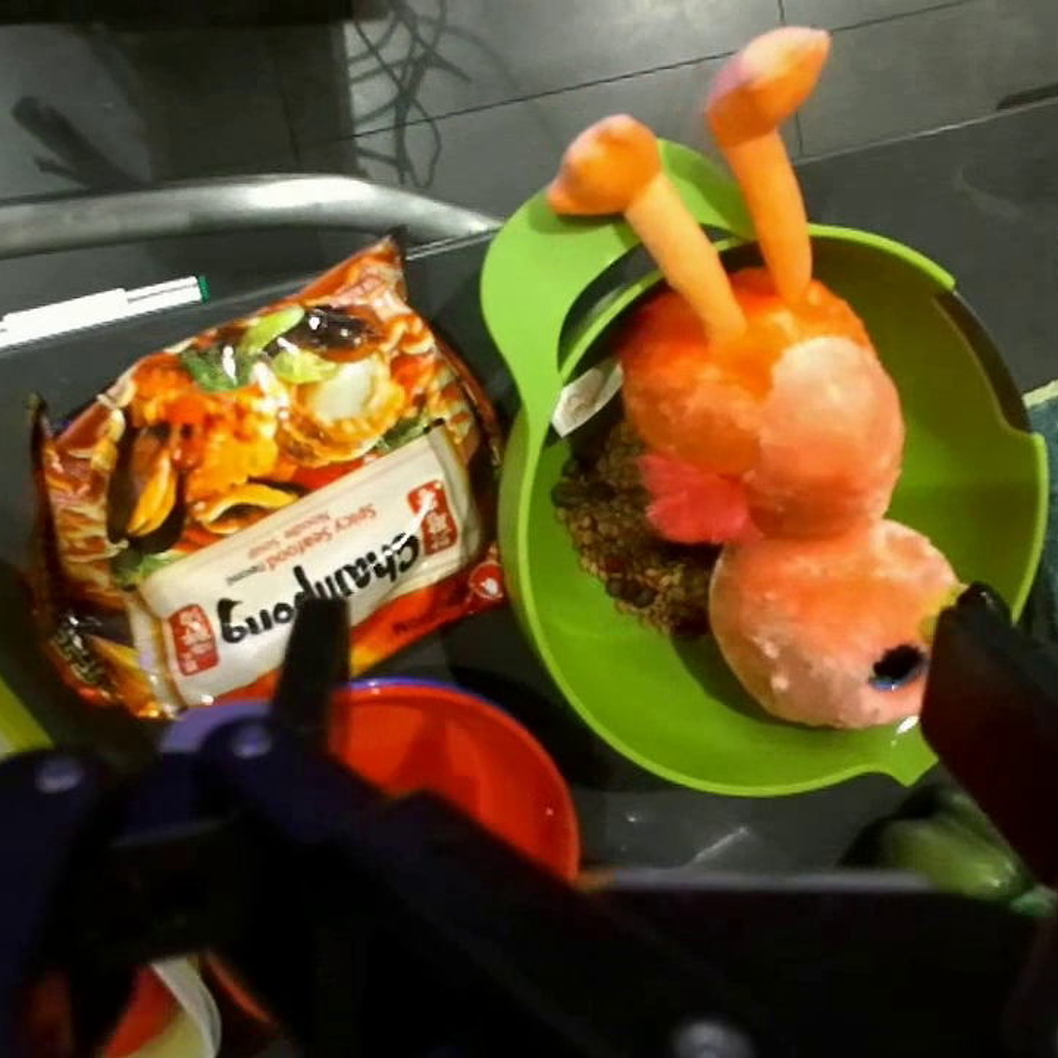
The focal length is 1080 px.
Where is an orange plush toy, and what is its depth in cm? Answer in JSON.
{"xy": [761, 406], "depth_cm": 32.0}
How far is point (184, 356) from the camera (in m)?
0.35
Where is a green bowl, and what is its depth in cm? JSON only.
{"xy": [651, 688], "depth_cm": 40.2}
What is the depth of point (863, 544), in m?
0.36
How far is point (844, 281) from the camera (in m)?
0.35
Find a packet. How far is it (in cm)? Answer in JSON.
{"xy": [272, 472], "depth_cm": 35.3}
